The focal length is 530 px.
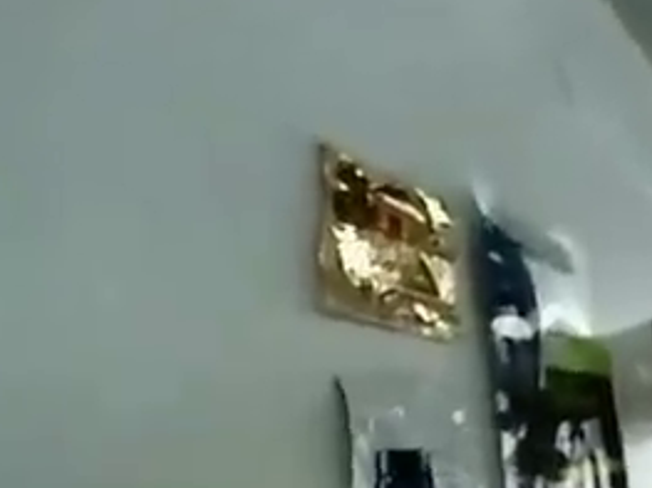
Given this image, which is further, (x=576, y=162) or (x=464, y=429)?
(x=576, y=162)

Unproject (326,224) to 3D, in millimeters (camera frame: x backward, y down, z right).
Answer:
(-170, -6, 0)

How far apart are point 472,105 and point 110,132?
19.9 centimetres

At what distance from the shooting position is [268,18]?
196mm

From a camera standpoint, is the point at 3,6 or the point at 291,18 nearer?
the point at 3,6

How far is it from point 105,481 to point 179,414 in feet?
0.08

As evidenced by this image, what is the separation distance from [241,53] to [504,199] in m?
0.15

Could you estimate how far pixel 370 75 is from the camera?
0.22 metres

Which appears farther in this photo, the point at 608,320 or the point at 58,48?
the point at 608,320

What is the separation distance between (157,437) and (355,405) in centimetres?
6.3

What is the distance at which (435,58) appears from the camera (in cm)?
26.7

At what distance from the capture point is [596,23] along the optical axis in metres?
0.67

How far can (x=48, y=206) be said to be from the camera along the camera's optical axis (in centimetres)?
11.9

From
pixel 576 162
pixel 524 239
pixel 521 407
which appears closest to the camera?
pixel 521 407

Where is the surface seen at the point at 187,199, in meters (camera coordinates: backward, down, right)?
(-0.145, -0.013, -0.039)

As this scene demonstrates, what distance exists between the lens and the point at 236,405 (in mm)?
131

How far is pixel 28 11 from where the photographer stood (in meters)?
0.13

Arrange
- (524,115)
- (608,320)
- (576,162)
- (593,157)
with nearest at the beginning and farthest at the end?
(608,320), (524,115), (576,162), (593,157)

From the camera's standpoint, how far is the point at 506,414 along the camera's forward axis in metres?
0.19

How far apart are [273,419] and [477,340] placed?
9.7cm

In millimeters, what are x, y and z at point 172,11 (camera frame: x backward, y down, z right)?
(-167, -82, -55)

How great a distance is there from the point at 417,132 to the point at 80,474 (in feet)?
0.62

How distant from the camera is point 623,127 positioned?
50.0 cm
